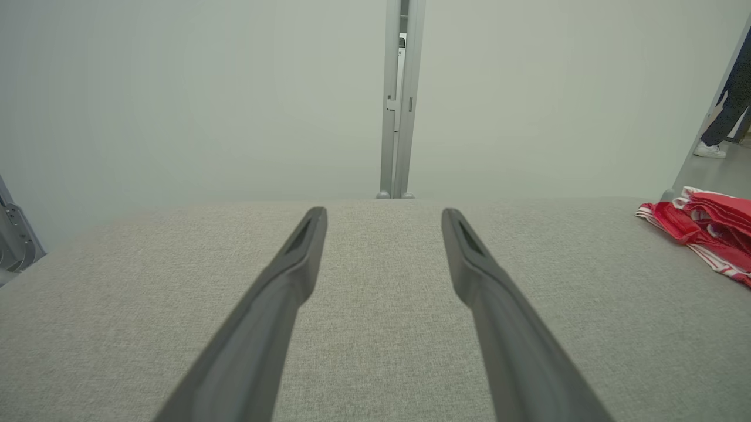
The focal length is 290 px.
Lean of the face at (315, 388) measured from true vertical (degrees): 90
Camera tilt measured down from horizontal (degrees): 30
